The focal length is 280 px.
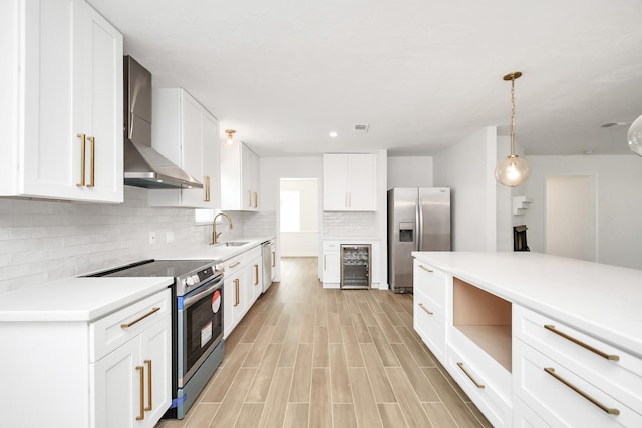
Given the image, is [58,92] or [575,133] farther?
[575,133]

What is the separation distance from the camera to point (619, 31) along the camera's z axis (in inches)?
67.4

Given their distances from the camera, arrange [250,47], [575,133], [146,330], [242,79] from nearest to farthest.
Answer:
[146,330], [250,47], [242,79], [575,133]

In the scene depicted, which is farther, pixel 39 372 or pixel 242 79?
pixel 242 79

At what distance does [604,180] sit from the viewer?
216 inches

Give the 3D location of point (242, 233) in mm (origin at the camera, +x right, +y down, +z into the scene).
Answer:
(-1492, 361, 5270)

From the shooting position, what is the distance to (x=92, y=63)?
147 centimetres

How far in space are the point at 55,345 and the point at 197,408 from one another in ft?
3.55

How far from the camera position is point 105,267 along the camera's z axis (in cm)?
196

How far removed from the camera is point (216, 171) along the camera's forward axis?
3.14m

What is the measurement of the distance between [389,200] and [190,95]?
11.4 feet

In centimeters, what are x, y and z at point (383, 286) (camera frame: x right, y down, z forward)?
(108, 125, 480)

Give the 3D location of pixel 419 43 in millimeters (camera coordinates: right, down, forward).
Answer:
(646, -1115, 1818)

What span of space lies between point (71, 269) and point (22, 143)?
89 cm

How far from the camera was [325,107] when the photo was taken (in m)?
2.93

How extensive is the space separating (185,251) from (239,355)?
1190 millimetres

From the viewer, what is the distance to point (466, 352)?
6.05ft

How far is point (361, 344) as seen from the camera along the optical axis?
272 centimetres

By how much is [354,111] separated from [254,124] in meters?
1.28

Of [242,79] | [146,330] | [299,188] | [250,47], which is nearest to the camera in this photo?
[146,330]

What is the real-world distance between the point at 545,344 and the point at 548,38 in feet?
6.03

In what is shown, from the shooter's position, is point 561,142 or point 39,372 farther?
point 561,142

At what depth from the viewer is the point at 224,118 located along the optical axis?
10.7 feet
